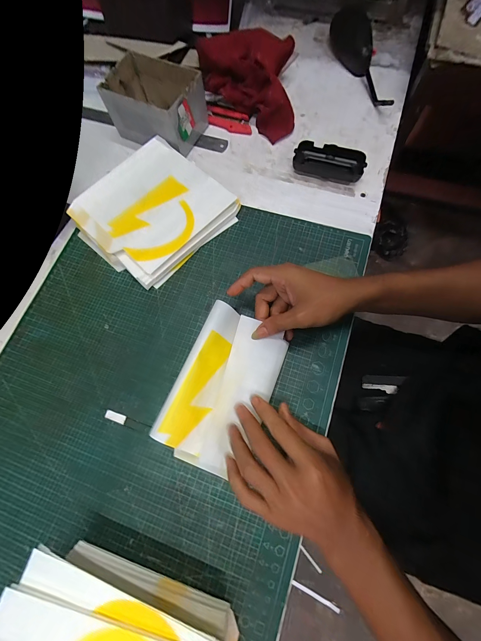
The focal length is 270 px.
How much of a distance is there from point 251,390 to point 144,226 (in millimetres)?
292

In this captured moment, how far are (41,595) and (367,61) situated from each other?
91.5cm

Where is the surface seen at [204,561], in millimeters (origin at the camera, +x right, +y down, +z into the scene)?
(-40, 268, 302)

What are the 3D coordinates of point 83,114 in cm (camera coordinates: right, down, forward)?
(-31.8, -41.8, 54.9)

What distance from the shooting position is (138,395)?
36.0 cm

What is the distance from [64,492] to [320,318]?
37.1 centimetres

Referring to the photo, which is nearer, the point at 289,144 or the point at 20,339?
the point at 20,339

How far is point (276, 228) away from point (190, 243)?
0.14 m

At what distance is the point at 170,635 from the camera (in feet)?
0.73

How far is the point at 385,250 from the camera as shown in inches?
47.91

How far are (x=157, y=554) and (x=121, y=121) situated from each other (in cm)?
65.4

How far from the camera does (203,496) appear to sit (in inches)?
12.64

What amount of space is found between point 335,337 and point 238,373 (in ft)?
0.47

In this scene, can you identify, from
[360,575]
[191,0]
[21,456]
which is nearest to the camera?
[360,575]

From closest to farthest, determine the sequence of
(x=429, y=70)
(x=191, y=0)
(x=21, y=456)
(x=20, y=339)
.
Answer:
(x=21, y=456)
(x=20, y=339)
(x=429, y=70)
(x=191, y=0)

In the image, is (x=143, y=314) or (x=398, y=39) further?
(x=398, y=39)

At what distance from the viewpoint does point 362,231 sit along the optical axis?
1.372 ft

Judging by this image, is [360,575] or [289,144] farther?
[289,144]

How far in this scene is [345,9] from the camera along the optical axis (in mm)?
573

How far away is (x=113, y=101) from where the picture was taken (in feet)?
1.47

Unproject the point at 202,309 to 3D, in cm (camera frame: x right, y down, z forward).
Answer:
(-5.5, -1.6, 39.1)

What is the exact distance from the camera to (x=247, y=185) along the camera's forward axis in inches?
18.33

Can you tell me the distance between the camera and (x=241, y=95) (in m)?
0.48
